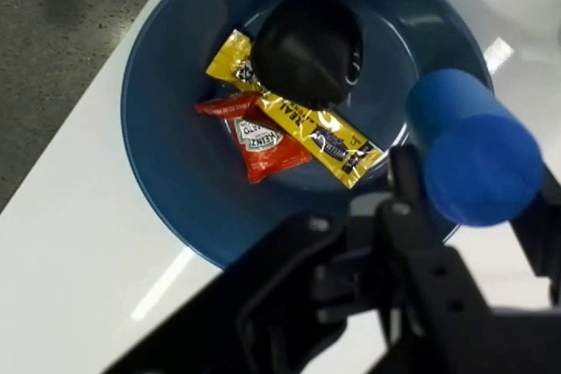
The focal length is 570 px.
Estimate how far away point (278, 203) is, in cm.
33.1
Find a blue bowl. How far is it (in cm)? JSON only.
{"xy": [219, 210], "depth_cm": 30.6}
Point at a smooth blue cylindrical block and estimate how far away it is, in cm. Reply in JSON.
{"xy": [480, 154], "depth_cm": 14.4}
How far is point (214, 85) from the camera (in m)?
0.31
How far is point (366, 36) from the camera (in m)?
0.31
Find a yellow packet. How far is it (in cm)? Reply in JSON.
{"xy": [318, 129], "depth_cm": 32.3}
